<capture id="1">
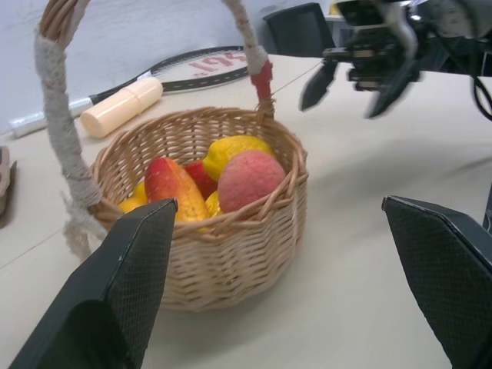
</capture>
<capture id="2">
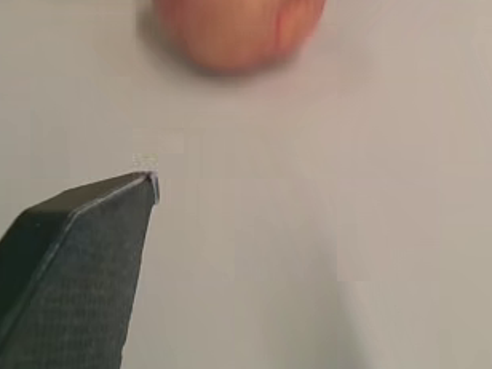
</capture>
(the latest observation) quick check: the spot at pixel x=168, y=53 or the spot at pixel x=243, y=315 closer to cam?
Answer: I'd say the spot at pixel x=243, y=315.
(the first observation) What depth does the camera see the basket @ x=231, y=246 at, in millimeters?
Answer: Roughly 201 millimetres.
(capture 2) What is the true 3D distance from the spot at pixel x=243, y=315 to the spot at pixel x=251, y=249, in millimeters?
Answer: Just about 22 millimetres.
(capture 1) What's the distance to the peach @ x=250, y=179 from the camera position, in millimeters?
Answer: The camera is 236 millimetres from the peach @ x=250, y=179.
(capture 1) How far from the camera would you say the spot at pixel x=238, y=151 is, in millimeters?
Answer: Its depth is about 271 millimetres.
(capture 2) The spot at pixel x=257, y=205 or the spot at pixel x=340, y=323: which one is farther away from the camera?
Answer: The spot at pixel x=257, y=205 lies farther out.
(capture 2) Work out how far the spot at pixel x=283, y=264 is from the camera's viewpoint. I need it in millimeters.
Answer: Approximately 177 millimetres.
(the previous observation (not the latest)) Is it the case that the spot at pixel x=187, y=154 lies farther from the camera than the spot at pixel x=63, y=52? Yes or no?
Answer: yes
